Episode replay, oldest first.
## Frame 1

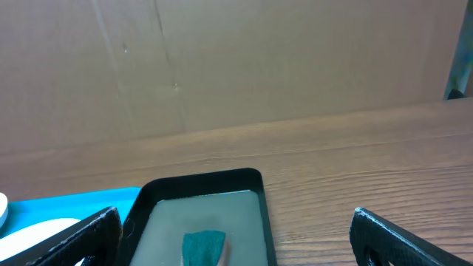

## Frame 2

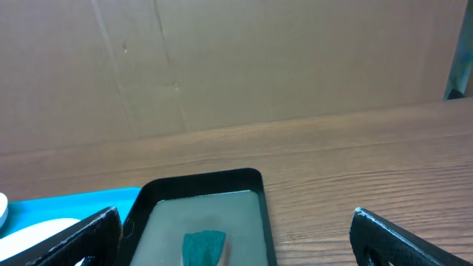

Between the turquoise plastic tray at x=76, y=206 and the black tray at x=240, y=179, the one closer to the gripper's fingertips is the black tray.
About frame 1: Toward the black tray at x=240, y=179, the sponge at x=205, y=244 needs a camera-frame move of 4.2 cm to the right, 5.1 cm up and 11.1 cm forward.
